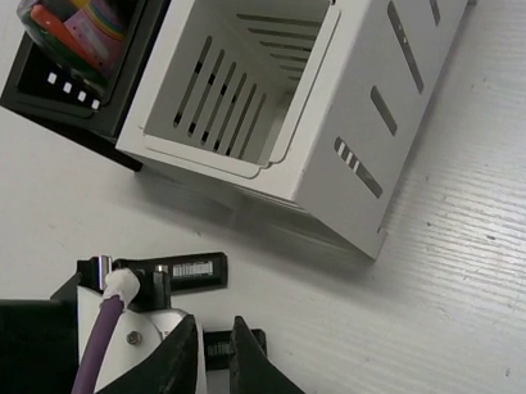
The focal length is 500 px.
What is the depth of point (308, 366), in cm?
32.1
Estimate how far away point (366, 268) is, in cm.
31.2
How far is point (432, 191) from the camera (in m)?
0.300
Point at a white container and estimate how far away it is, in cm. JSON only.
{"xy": [389, 84], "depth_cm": 23.7}
